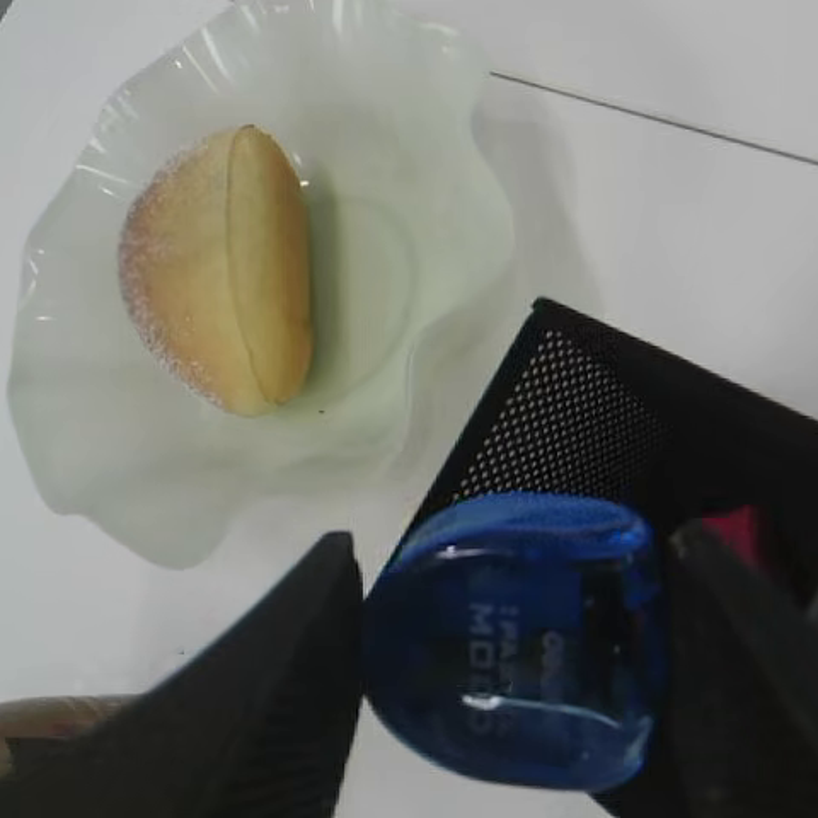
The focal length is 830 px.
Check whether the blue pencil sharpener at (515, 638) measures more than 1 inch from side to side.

Yes.

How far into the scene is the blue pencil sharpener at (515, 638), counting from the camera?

It's 107 millimetres away.

